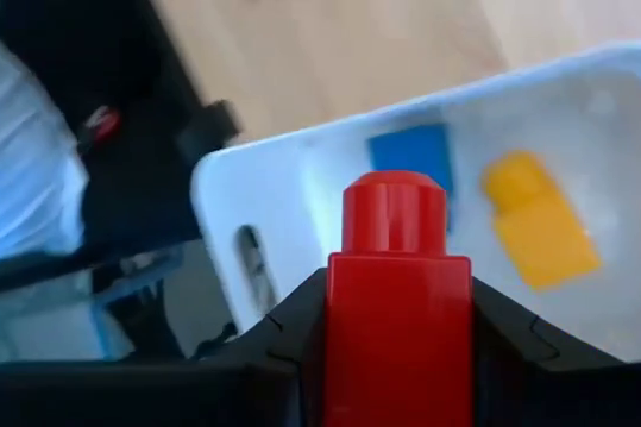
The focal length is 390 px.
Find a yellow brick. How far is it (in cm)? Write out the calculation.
Position in the image: (539, 224)
Endpoints: (498, 160), (568, 278)
Size in the image = sqrt((568 - 498)**2 + (278 - 160)**2) = 137 px
Physical size ~ 6.4 cm
Depth = focal length * physical size / size in the image = 390 * 6.4 / 137 = 18.2 cm
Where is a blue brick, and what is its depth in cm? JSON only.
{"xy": [410, 157], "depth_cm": 20.4}
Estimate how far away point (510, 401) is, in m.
0.067
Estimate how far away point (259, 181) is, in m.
0.217
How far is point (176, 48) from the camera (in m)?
0.270
